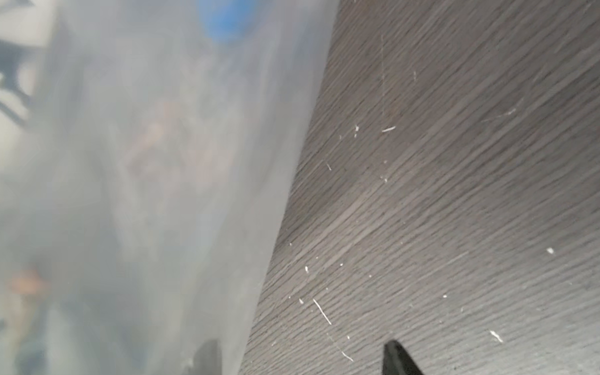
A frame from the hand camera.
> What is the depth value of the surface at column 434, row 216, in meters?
0.157 m.
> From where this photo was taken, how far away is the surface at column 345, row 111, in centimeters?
17.9 cm.
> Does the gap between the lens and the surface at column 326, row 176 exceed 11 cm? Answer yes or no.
Yes.
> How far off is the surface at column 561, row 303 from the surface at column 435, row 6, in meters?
0.125 m.
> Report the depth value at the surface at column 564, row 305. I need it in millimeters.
131 mm.
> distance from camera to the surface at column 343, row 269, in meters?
0.194 m.
